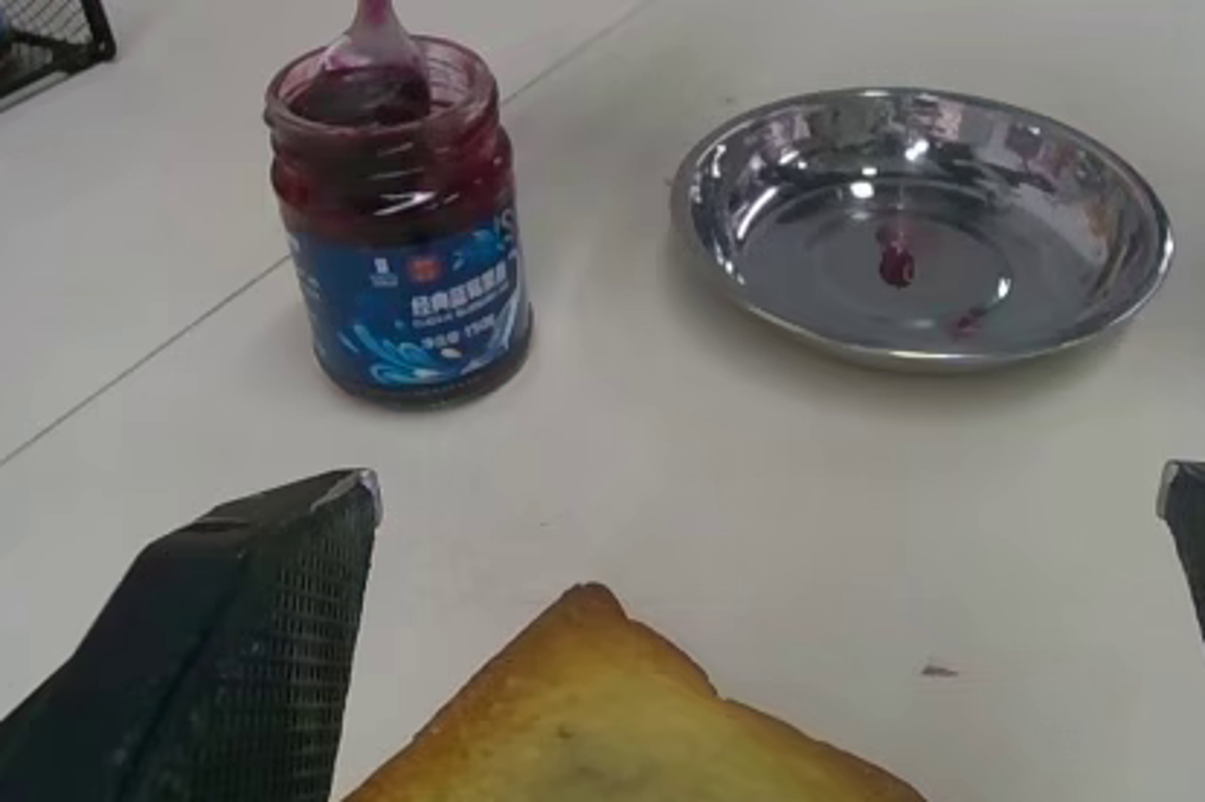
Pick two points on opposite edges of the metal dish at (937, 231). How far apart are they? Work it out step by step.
True size ≈ 13.9 cm
Edges: (673, 211), (1171, 249)
Apparent size = sqrt((1171 - 673)^2 + (249 - 211)^2) = 499 px
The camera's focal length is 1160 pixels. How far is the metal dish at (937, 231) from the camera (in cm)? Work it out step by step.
Distance = focal length * true size / apparent size = 1160 * 13.9 / 499 = 32.3 cm
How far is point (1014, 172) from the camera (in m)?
0.361
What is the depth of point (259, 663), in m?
0.073
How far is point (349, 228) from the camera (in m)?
0.263
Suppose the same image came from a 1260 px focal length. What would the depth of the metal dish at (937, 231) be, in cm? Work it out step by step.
Distance = focal length * true size / apparent size = 1260 * 13.9 / 499 = 35.1 cm
